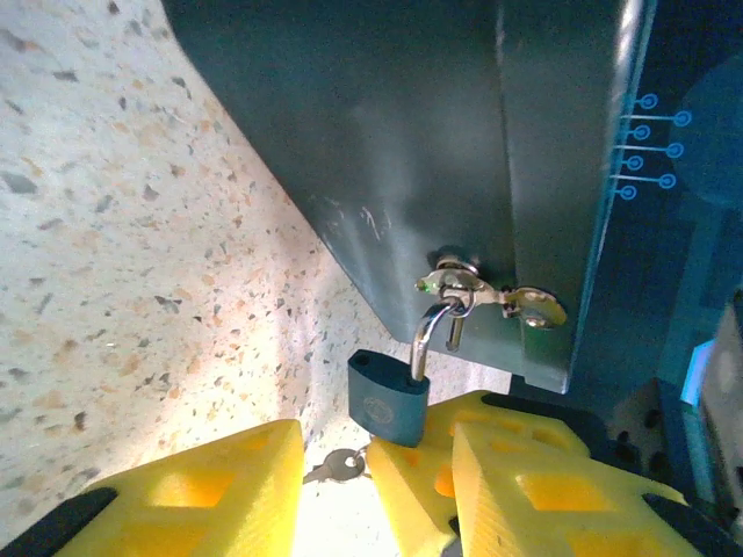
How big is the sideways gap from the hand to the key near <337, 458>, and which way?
Left by 0.6 inches.

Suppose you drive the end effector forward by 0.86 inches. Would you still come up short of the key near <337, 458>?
Yes.

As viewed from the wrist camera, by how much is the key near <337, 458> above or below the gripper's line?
Down by 2.5 inches.

